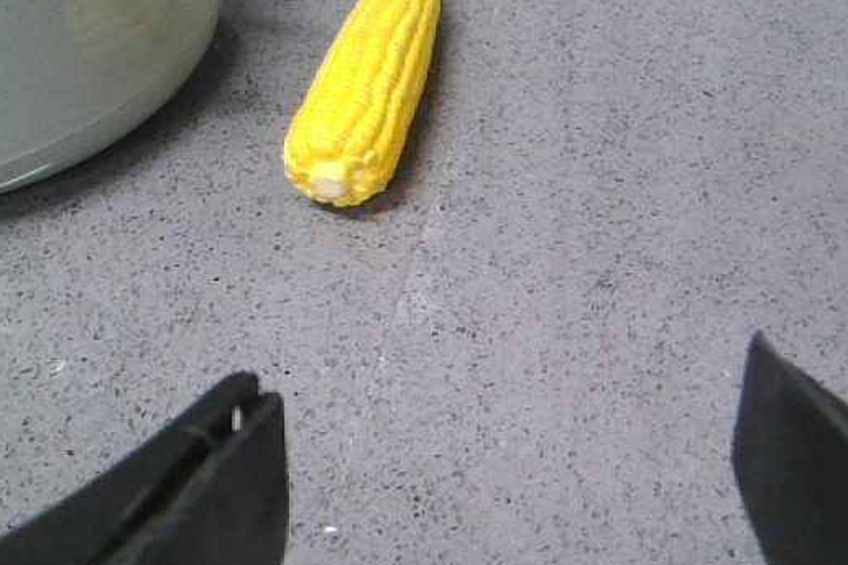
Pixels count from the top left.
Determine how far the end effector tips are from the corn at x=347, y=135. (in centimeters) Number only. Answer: 24.3
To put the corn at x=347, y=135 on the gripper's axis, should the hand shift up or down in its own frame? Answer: down
